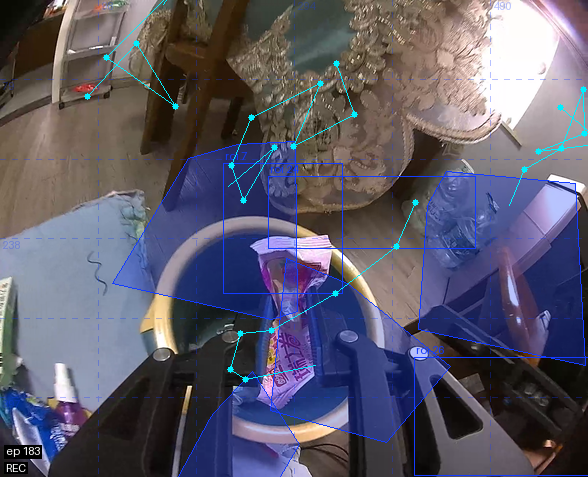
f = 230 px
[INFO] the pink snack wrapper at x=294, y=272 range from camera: 12 centimeters.
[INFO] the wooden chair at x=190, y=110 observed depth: 37 centimeters.
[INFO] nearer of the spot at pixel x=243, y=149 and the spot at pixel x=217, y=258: The spot at pixel x=217, y=258.
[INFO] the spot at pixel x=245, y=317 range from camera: 9 centimeters.
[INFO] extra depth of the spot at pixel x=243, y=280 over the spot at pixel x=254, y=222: 6 centimeters.
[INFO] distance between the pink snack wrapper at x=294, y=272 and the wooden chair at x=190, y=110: 43 centimeters.
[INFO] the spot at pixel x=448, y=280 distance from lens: 99 centimeters.
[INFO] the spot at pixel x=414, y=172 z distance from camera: 117 centimeters.
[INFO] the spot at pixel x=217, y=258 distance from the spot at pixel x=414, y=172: 130 centimeters.
